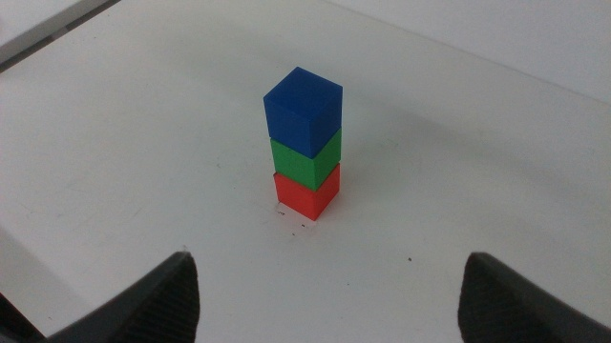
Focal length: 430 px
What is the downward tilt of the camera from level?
54°
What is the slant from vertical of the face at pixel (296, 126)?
4°
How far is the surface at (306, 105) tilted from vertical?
89°
